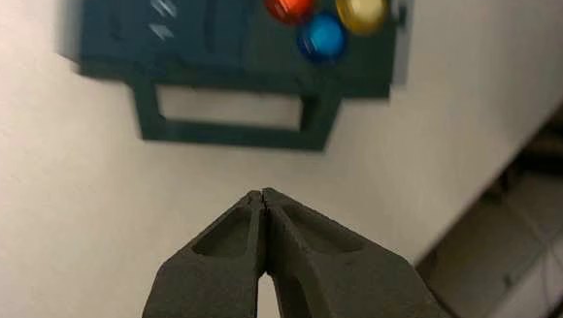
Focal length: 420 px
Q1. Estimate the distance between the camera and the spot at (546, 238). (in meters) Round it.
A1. Approx. 0.50 metres

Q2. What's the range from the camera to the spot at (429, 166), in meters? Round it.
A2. Approx. 0.39 metres

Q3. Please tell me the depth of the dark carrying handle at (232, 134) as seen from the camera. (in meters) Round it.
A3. Approx. 0.27 metres

